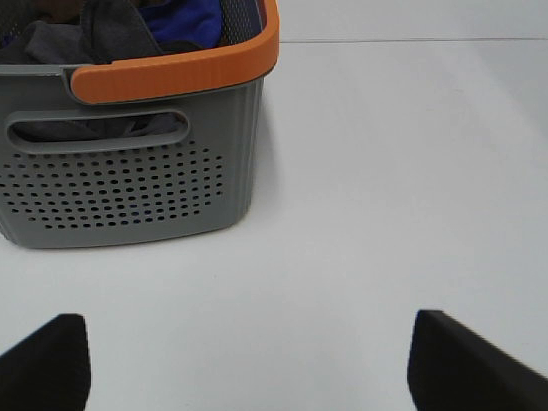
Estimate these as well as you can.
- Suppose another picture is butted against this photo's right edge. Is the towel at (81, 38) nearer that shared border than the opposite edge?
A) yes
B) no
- B)
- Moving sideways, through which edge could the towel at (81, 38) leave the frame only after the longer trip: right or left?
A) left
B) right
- B)
